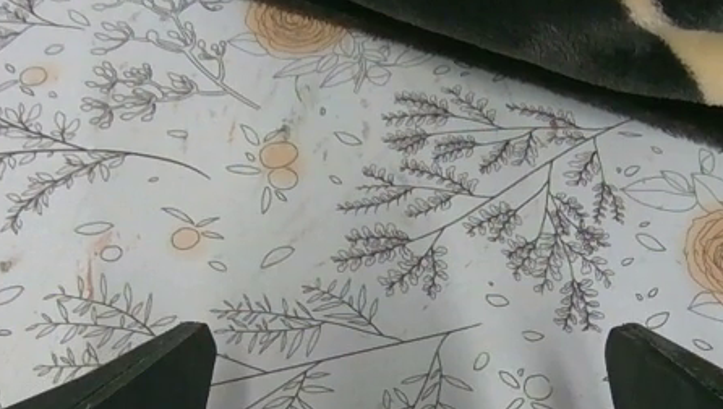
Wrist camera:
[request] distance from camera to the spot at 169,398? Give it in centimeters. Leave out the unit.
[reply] 12.5
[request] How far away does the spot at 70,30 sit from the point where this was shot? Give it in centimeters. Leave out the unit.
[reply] 27.2
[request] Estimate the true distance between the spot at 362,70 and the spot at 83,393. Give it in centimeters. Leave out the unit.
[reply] 18.1
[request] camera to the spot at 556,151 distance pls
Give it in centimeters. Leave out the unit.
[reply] 24.3
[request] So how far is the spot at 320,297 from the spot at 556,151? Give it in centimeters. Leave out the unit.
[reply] 9.8
